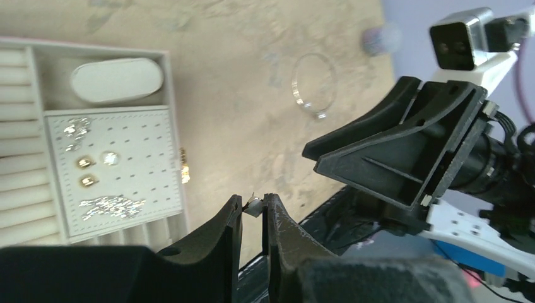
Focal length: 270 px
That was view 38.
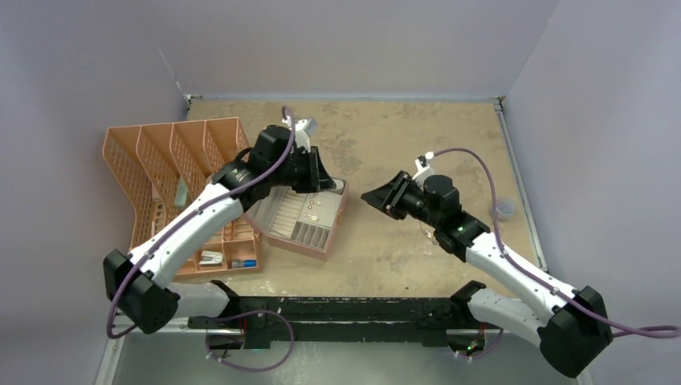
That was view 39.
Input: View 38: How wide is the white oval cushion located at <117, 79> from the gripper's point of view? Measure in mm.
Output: around 35mm
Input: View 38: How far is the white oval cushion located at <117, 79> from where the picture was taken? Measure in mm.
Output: around 231mm
